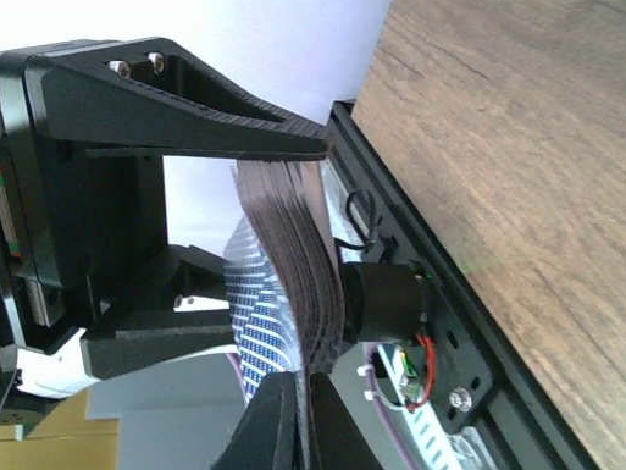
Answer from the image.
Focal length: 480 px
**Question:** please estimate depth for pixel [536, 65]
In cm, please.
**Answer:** 30.2 cm

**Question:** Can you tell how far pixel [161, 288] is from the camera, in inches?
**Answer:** 7.1 in

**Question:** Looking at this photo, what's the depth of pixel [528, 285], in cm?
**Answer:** 29.7 cm

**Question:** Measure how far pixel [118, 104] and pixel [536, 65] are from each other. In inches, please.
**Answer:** 10.8 in

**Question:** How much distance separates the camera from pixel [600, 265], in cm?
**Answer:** 25.4 cm

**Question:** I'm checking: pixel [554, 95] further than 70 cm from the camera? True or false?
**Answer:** false

